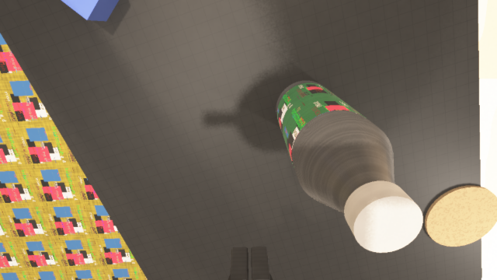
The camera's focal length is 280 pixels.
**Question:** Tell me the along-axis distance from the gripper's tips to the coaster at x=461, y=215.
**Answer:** 18.1 cm

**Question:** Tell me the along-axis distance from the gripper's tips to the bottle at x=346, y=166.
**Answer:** 1.7 cm

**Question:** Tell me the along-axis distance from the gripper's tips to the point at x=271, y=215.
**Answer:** 18.8 cm

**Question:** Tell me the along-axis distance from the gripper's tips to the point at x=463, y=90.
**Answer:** 18.0 cm

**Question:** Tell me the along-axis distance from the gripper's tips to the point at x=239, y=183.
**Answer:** 18.6 cm

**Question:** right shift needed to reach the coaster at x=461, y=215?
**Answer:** yes

